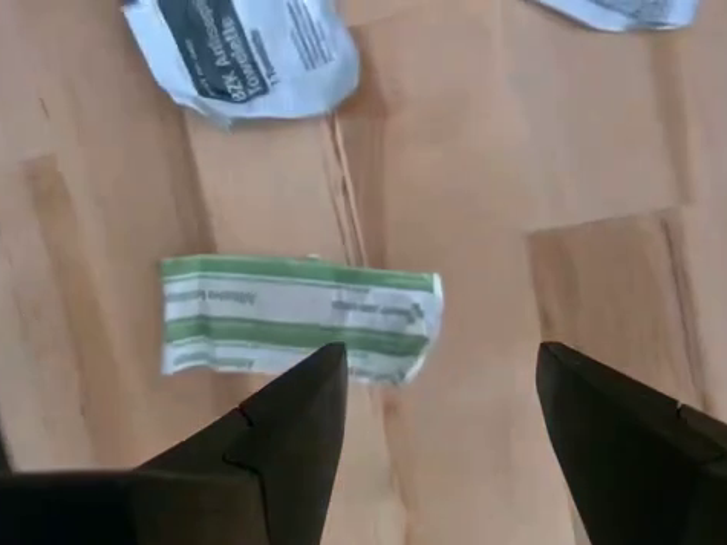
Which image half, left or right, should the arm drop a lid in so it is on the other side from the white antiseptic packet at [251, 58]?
right

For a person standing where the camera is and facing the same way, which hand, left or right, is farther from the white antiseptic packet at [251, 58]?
right

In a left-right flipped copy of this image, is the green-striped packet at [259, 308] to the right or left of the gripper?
right

